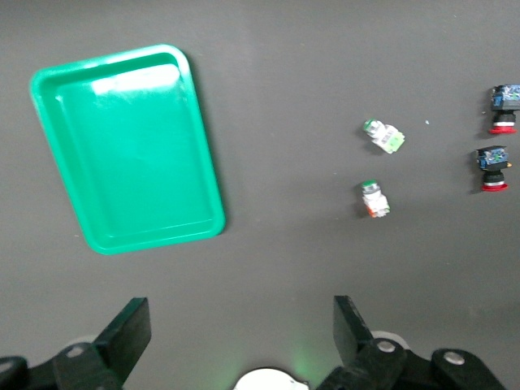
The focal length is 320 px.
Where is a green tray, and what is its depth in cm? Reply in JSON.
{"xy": [119, 114], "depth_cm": 54.2}
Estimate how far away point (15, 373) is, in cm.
9.5
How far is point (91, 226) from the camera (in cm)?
58.1
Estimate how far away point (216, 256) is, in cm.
62.2
